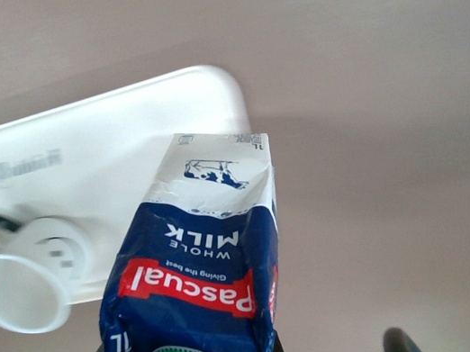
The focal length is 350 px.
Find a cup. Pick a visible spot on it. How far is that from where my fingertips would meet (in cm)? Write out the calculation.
Where the fingertips would meet: pixel (192, 344), depth ≈ 16.4 cm
Cup: pixel (22, 285), depth ≈ 36.7 cm
Forward = object depth - fingertip depth = 36.7 - 16.4 = 20.3 cm
Right of the fingertips ≈ -19.5 cm
Down from the fingertips ≈ 1.3 cm
Distance = sqrt(forward^2 + right^2 + down^2) = sqrt(20.3^2 + (-19.5)^2 + 1.3^2) = 28.2 cm
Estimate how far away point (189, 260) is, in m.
0.15
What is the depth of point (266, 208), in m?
0.18
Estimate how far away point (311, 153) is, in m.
0.34
